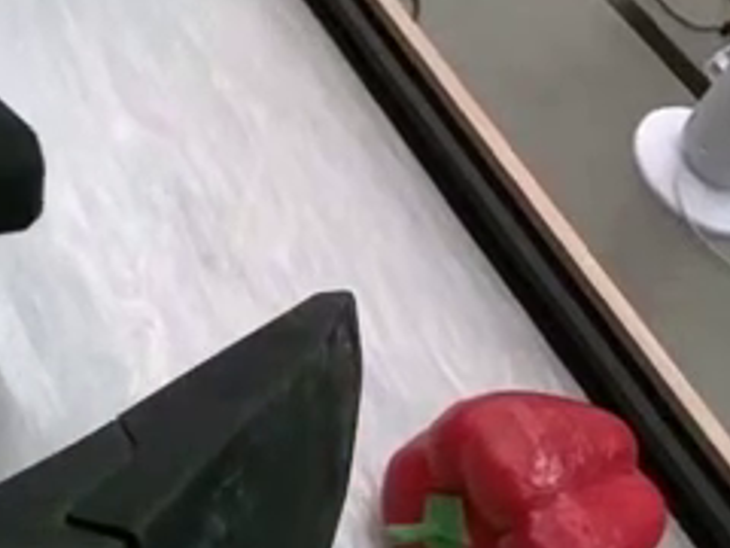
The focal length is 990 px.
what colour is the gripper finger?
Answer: black or very dark grey
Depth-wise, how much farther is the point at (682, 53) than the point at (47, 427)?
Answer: 178.7 cm.
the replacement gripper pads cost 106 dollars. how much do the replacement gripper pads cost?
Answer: they cost 106 dollars.
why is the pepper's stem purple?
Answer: it's not purple, it's green.
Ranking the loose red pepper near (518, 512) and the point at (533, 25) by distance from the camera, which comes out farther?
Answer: The point at (533, 25).
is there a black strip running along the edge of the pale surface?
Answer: yes, a black strip runs along its edge.
